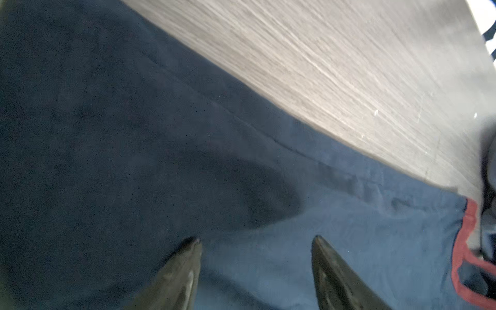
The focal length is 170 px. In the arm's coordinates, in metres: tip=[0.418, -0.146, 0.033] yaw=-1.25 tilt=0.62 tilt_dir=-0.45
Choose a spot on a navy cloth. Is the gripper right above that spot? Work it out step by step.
Navy cloth: pixel (148, 154)
Spot straight below the gripper: (237, 236)
Error right in the image ≈ -0.047 m
Error up in the image ≈ 0.049 m
Image right, in the arm's axes = (cos(yaw), sin(yaw)) = (cos(-1.25), sin(-1.25)) = (0.315, -0.949)
Image up, in the arm's axes = (-sin(yaw), cos(yaw)) = (0.949, 0.315)
Move = error right × image right + error up × image up = -0.047 × (0.315, -0.949) + 0.049 × (0.949, 0.315) = (0.032, 0.060) m
Goal = tip + move = (0.418, -0.146) + (0.032, 0.060) = (0.450, -0.086) m
Length of the move = √(0.032² + 0.060²) = 0.068 m
Lined up (within 0.02 m)? 0.068 ≥ 0.02, so no
